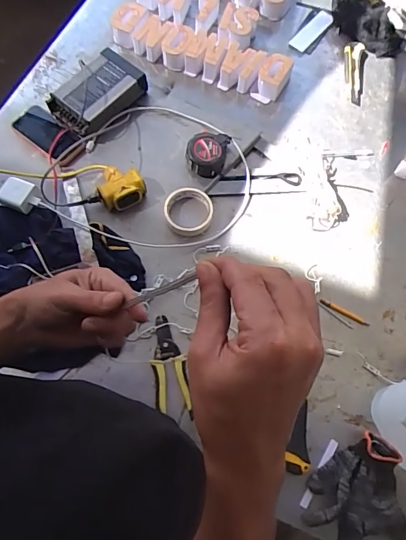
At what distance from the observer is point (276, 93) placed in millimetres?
929

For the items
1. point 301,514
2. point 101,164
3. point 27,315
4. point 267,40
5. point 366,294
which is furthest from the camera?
point 267,40

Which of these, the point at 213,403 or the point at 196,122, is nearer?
the point at 213,403

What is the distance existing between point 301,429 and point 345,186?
0.475 m

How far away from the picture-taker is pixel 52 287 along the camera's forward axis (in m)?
0.400

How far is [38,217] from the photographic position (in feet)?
2.634

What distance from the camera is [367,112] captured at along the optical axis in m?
0.945

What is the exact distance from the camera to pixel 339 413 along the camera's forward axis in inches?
27.75

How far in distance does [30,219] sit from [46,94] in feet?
1.012

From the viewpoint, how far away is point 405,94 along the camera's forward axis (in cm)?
97.4

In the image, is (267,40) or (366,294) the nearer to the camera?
(366,294)

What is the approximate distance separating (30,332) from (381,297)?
60.8 centimetres

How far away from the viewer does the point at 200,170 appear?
85.8cm

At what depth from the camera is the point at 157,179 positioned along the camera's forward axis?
2.823 feet

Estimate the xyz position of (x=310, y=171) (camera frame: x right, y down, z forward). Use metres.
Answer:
(0.214, -0.195, 0.853)

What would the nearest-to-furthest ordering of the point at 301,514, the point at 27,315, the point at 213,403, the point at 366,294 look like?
the point at 213,403 → the point at 27,315 → the point at 301,514 → the point at 366,294

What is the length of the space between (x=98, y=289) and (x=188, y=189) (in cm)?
48.8

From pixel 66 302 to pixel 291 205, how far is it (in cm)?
57.1

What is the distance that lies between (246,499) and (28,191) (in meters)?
0.733

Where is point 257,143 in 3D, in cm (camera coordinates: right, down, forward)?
(11.1, -26.0, 88.2)

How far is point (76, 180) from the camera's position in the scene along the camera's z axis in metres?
0.850

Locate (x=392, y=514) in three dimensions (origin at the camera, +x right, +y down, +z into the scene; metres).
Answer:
(0.279, 0.360, 0.635)

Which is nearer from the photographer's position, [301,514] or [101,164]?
[301,514]
